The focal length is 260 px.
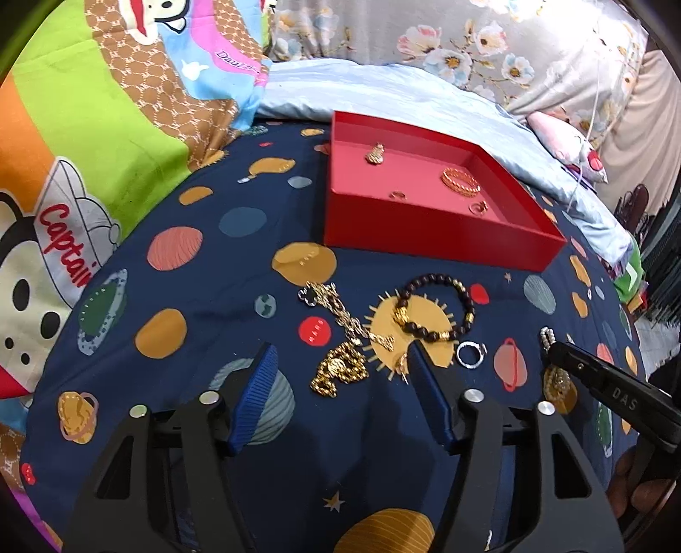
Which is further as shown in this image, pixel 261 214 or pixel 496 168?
pixel 496 168

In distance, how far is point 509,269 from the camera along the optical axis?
223mm

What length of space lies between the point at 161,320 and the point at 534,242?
1.004ft

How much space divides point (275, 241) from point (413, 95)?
73.2cm

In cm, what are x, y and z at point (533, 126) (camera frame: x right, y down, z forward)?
(90.8, -70.5, 82.7)

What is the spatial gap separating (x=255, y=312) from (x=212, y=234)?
0.085m

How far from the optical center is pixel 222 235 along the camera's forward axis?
19.5 centimetres

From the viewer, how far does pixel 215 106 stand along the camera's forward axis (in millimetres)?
297

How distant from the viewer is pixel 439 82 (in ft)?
2.797

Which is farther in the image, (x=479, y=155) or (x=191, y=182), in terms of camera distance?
(x=479, y=155)

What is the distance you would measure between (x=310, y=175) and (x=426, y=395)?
0.830 ft

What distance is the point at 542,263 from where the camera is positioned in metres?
0.218

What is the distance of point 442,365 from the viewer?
15.3 cm

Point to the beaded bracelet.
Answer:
(433, 307)

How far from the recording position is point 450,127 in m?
0.433

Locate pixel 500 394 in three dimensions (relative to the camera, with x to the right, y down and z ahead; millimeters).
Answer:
(109, 81, 141)

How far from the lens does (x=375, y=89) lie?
55.5cm

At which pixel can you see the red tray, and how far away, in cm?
[425,229], 18.6 cm

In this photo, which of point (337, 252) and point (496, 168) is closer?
point (337, 252)

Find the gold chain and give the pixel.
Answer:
(338,370)
